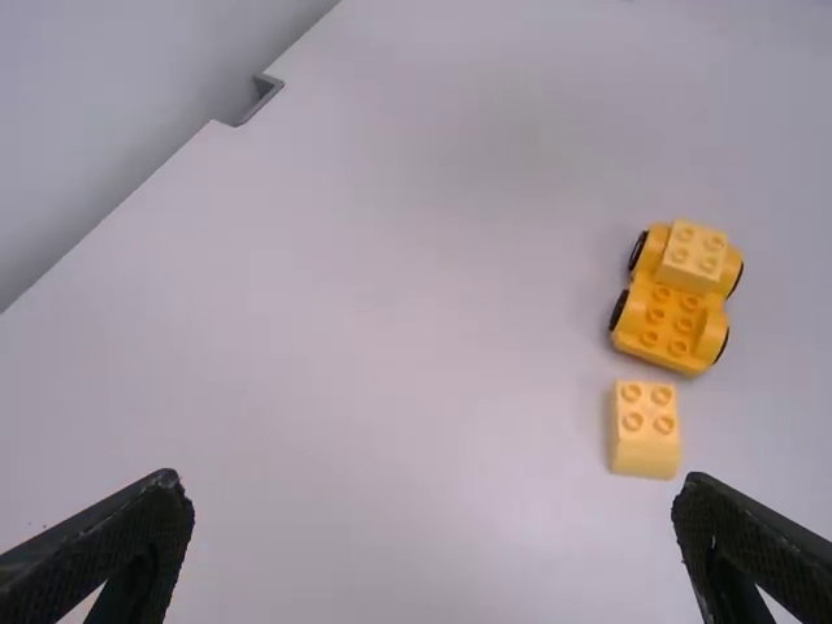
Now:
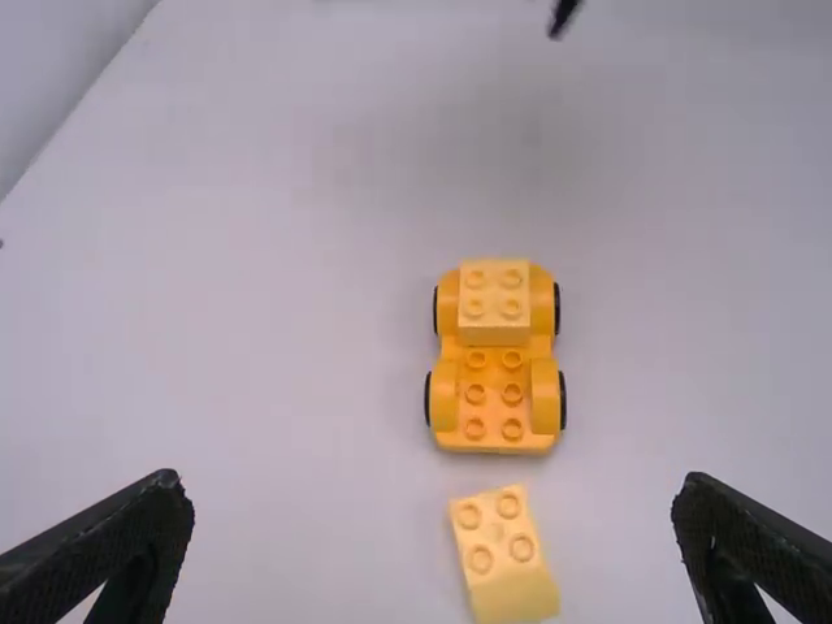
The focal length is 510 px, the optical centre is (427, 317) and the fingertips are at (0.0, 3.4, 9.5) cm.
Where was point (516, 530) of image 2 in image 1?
[664, 412]
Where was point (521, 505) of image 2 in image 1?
[672, 398]
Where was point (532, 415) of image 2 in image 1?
[696, 344]
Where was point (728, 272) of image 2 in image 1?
out of view
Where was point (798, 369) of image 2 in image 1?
out of view
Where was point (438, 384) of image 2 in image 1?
[632, 301]
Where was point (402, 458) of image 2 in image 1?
[579, 345]
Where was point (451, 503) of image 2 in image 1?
[618, 382]
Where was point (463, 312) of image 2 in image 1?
[669, 255]
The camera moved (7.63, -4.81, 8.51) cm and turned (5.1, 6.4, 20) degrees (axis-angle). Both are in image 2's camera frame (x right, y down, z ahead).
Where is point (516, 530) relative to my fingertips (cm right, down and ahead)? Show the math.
Same point in image 1: (664, 412)
Lens distortion: small
Without the rotation = (664, 412) rotated by (-5.1, -6.4, -20) degrees = (626, 378)
Disparity in y = 378 - 530 = -152 px
Pixels from centre = 378 - 317 = 61 px
Depth = (focal length · move down - pixels from centre · move ahead) / disparity = (510 · (-4.81) - 61 · 8.51) / (-152) = (-2453.1 - 519.11) / (-152) = -2972.21 / (-152) = 19.6 cm
Right of the camera = (x - centre x) · depth / focal length = (516 - 427) · 19.6 / 510 = 3.4 cm
Down from the camera = (y - centre y) · depth / focal length = (530 - 317) · 19.6 / 510 = 8.2 cm
From the fingertips = (right, down, depth) - fingertips = (3.4, 8.2, 19.6) - (0.0, 3.4, 9.5) = (3.4, 4.8, 10.1) cm
Is that point where the fingertips would close? no
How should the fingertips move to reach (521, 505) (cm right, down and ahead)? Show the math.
Same point in image 1: (672, 398)
Lens distortion: small
Without the rotation = (672, 398) rotated by (-5.1, -6.4, -20) degrees = (628, 363)
Disparity in y = 363 - 505 = -142 px
Pixels from centre = 363 - 317 = 46 px
Depth = (focal length · move down - pixels from centre · move ahead) / disparity = (510 · (-4.81) - 46 · 8.51) / (-142) = (-2453.1 - 391.46) / (-142) = -2844.56 / (-142) = 20.0 cm
Right of the camera = (x - centre x) · depth / focal length = (521 - 427) · 20.0 / 510 = 3.7 cm
Down from the camera = (y - centre y) · depth / focal length = (505 - 317) · 20.0 / 510 = 7.4 cm
From the fingertips = (right, down, depth) - fingertips = (3.7, 7.4, 20.0) - (0.0, 3.4, 9.5) = (3.7, 4.0, 10.5) cm
Is that point where the fingertips would close? no
